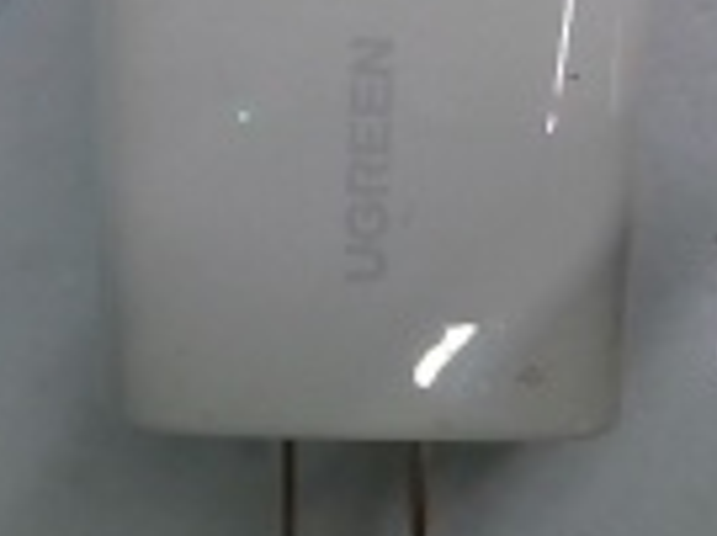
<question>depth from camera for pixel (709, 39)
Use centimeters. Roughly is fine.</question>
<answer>12 cm.</answer>
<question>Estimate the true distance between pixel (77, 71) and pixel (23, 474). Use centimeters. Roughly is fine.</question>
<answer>5 cm.</answer>
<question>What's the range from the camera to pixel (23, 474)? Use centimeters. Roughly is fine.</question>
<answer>13 cm.</answer>
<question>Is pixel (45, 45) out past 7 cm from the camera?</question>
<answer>Yep.</answer>
